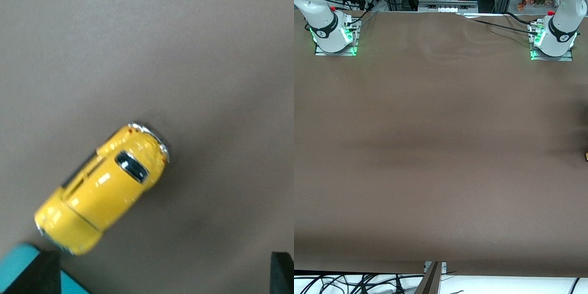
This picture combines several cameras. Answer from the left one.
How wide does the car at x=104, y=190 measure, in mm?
44

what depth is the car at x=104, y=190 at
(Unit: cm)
23.6

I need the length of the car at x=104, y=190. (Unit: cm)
10.1

